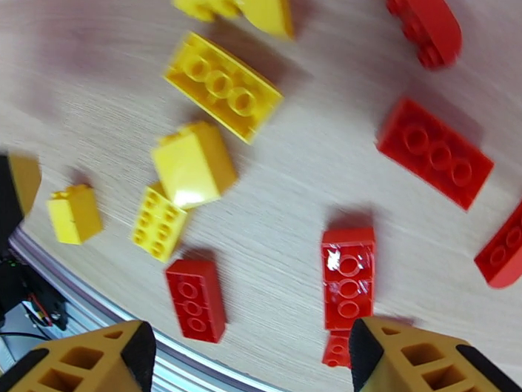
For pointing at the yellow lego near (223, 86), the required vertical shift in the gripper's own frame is up.
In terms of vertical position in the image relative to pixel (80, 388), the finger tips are further up.
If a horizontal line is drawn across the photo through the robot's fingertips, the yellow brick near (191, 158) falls above it.
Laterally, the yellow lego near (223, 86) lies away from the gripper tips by 15 mm left.
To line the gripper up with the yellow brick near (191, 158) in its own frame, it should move 33 mm left and 21 mm up.
